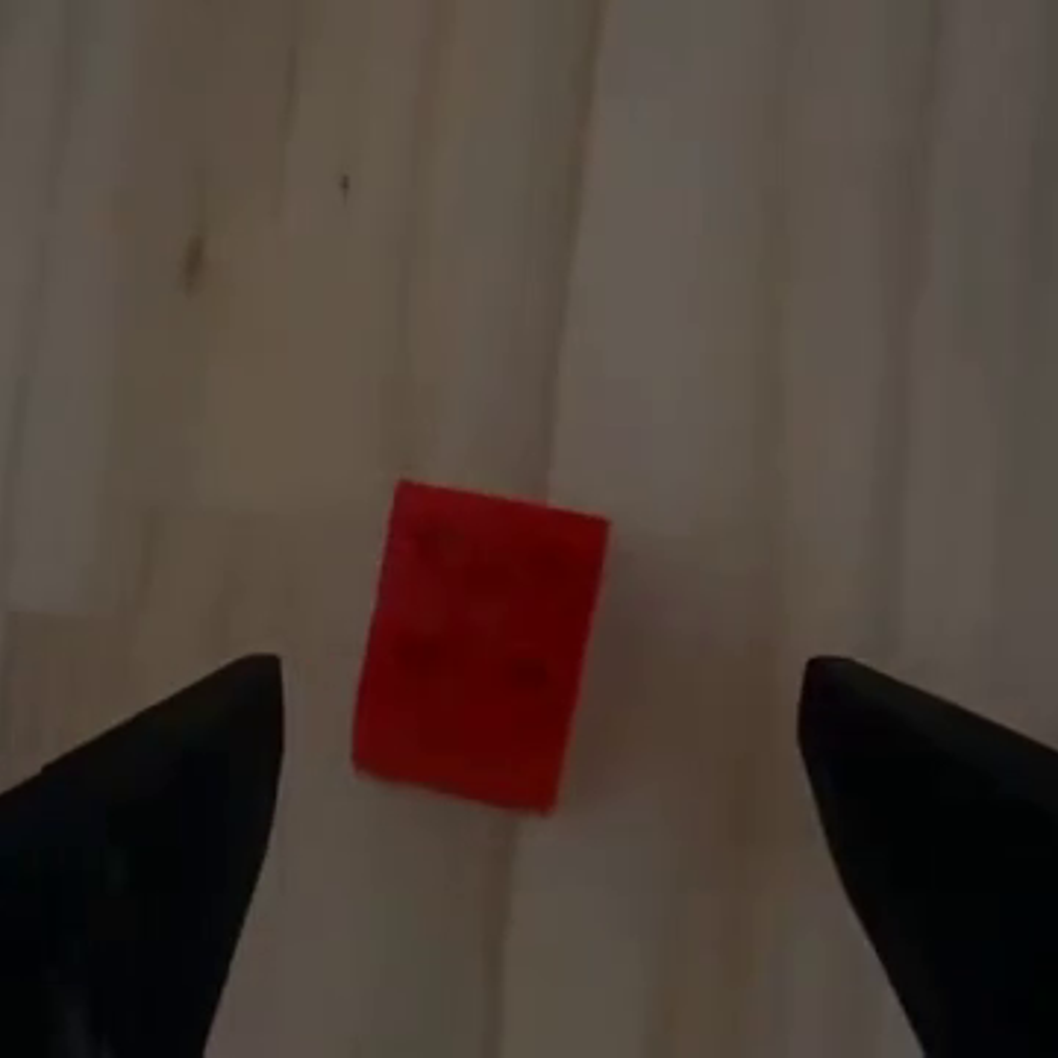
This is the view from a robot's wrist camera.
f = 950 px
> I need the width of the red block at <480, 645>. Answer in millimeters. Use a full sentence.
To fit around the red block at <480, 645>, the fingers should spread 31 mm.
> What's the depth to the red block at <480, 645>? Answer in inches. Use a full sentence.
From where the picture was taken, the red block at <480, 645> is about 5.4 in away.
